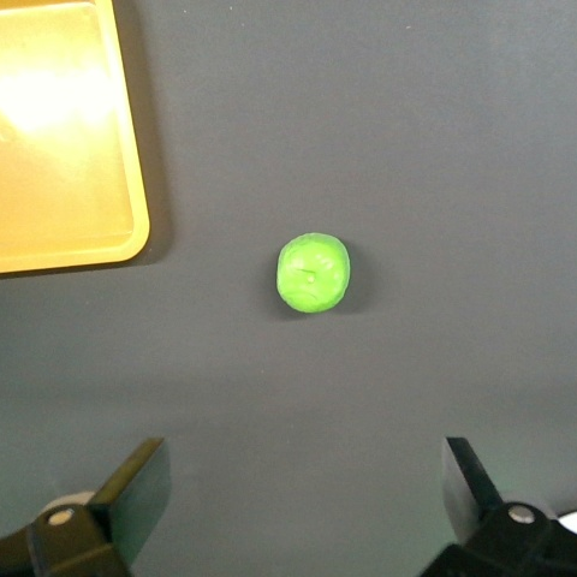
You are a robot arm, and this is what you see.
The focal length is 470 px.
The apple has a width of 67mm.
